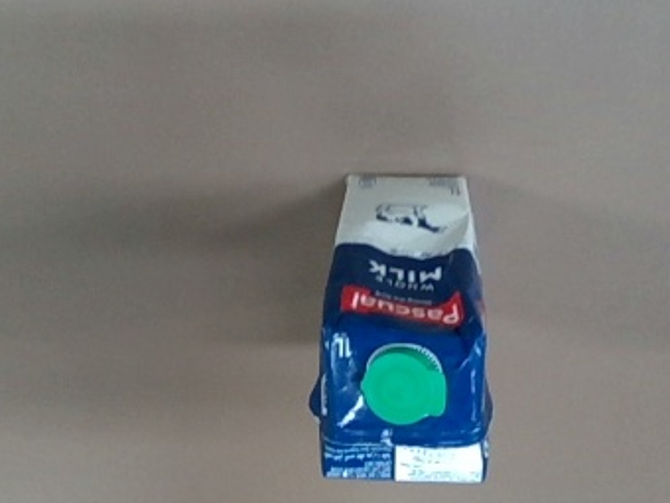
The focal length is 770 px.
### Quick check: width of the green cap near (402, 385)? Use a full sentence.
Side to side, the width of the green cap near (402, 385) is about 3.4 cm.

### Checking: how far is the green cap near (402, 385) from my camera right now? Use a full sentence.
The image puts the green cap near (402, 385) at a depth of 30.4 cm.

